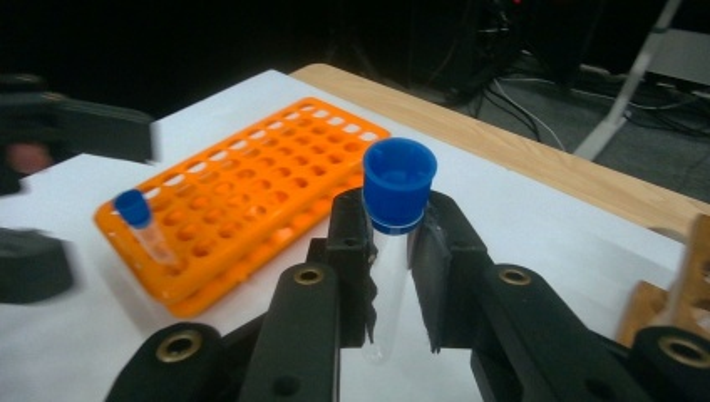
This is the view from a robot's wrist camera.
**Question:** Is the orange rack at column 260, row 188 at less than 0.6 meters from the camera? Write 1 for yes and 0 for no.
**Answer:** 1

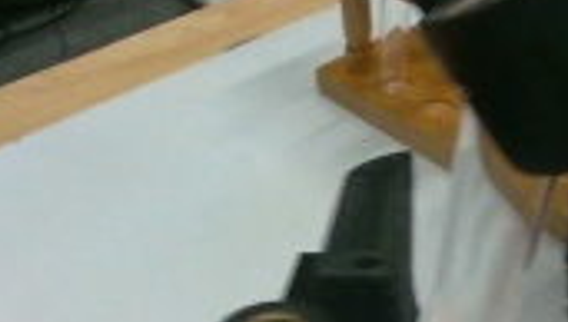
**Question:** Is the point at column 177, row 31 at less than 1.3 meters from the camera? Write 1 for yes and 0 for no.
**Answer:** 1

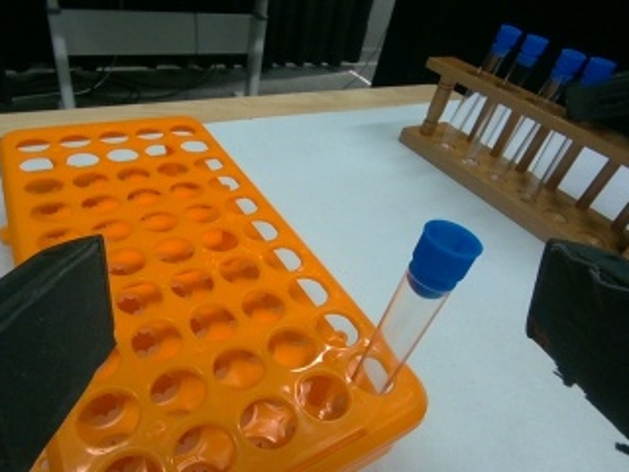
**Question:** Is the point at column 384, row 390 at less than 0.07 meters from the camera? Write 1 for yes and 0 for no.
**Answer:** 0

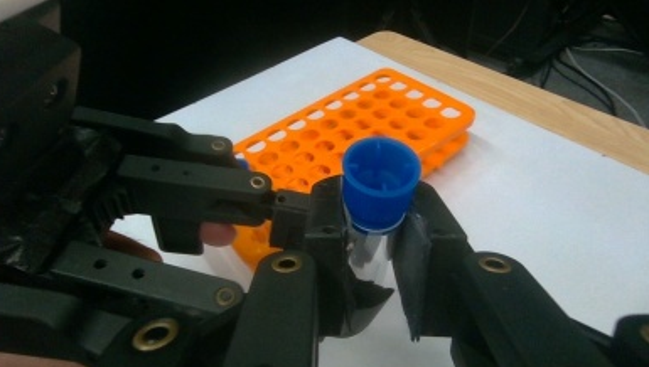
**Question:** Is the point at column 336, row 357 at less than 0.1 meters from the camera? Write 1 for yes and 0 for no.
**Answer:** 0

